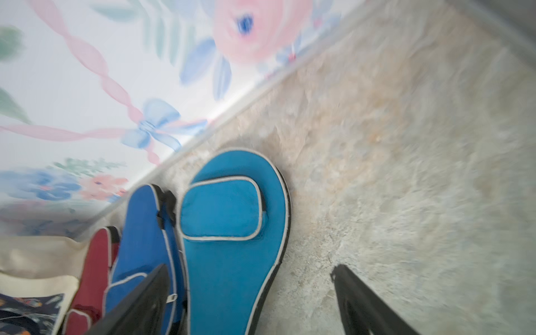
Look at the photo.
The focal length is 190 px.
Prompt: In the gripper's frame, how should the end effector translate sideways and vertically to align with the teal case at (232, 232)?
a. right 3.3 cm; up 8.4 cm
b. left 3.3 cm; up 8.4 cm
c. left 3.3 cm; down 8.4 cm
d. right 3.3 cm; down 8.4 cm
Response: c

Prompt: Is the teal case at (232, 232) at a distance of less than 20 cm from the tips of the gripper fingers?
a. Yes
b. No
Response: a

